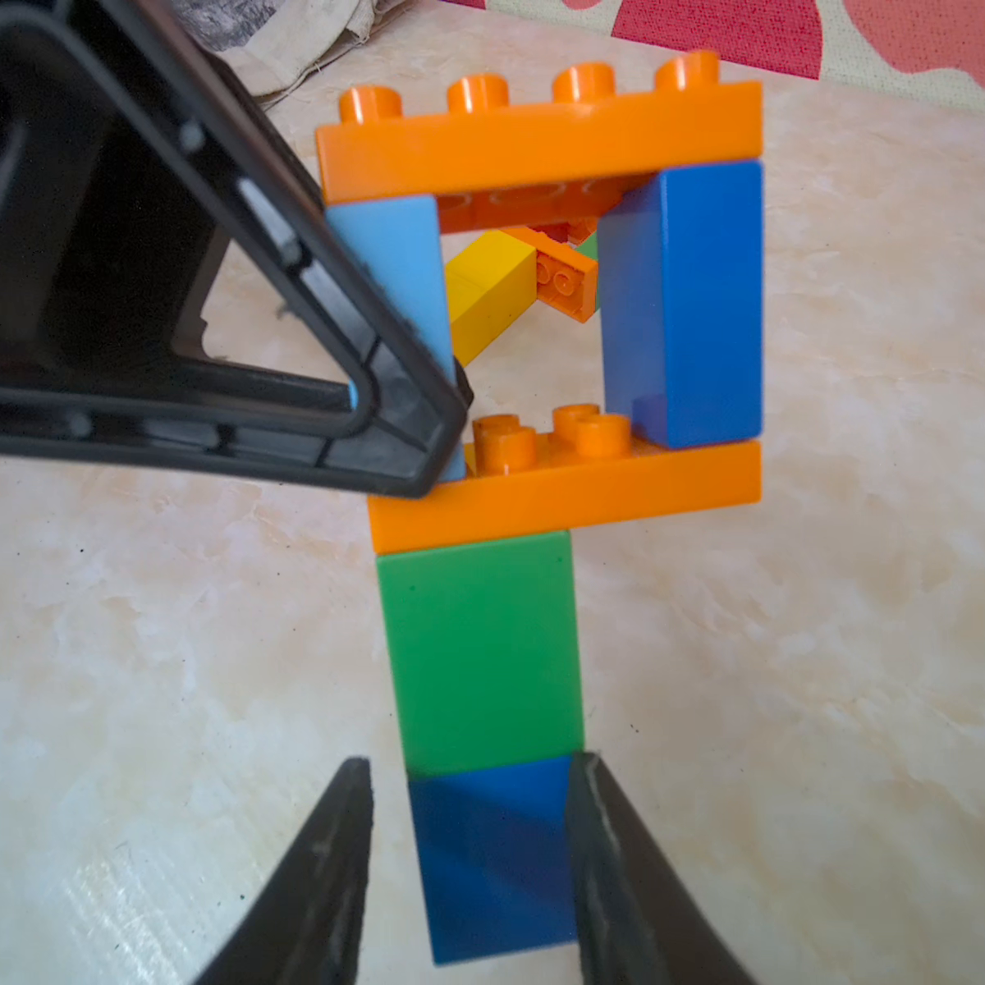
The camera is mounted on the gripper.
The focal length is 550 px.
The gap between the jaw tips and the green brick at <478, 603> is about 3.5 cm.
